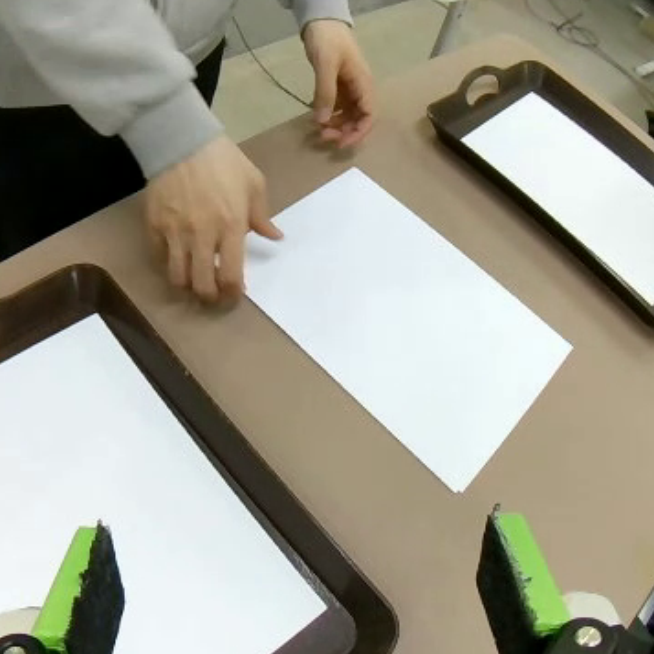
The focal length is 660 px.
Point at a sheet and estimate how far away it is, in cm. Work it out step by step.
Pixel: (420, 334)
Edges: (278, 214), (517, 423)
Size in pixels = √((517 - 278)² + (423 - 214)²) = 317 px
Real size ≈ 29.8 cm
Depth = focal length × real size / size in pixels = 660 × 29.8 / 317 = 62.0 cm
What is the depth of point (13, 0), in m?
0.43
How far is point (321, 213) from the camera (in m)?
0.65
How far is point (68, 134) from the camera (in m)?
0.71
